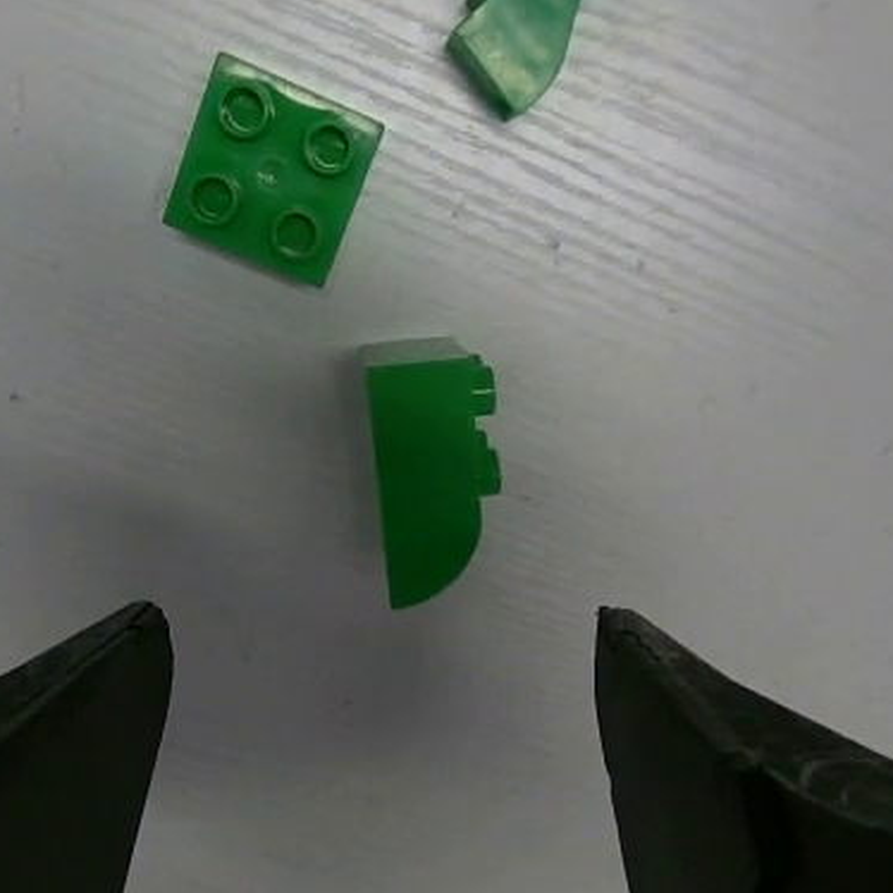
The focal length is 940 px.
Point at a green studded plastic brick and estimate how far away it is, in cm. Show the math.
Position in the image: (278, 156)
Endpoints: (191, 138), (355, 204)
Size in the image = sqrt((355 - 191)**2 + (204 - 138)**2) = 177 px
Actual size ~ 3.1 cm
Distance = focal length * actual size / size in the image = 940 * 3.1 / 177 = 16.5 cm
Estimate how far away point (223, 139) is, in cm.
16.7
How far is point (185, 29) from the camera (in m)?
0.178
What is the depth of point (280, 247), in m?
0.170
